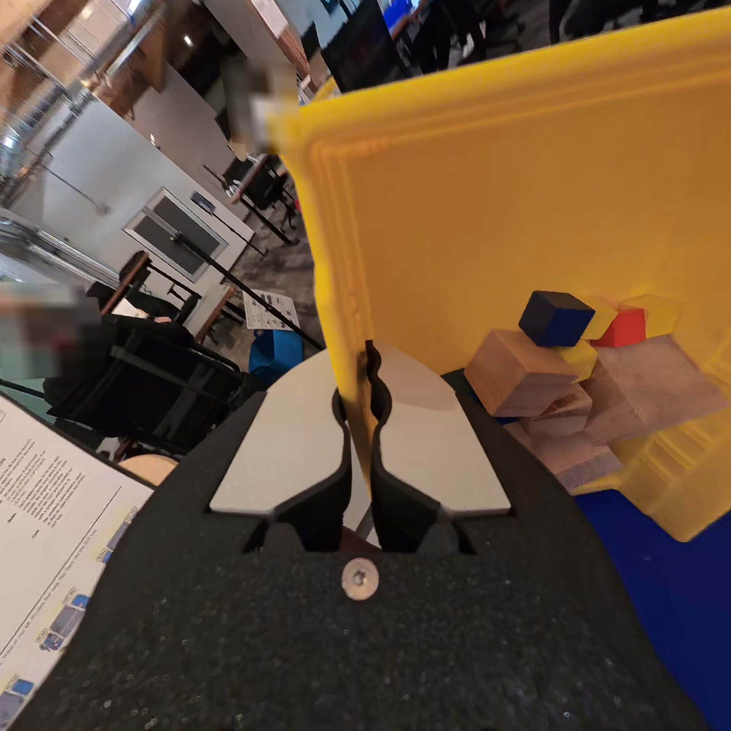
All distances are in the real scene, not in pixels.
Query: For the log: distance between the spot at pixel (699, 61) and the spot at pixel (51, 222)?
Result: Approximately 703.6 centimeters.
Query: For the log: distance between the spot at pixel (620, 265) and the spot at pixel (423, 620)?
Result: Approximately 22.0 centimeters.
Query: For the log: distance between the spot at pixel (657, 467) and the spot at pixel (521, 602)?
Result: Approximately 26.9 centimeters.
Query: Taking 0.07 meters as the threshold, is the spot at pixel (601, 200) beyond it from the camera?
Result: Yes.
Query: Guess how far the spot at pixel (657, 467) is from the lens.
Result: Approximately 22.8 centimeters.
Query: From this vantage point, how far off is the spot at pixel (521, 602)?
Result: Approximately 4.6 centimeters.
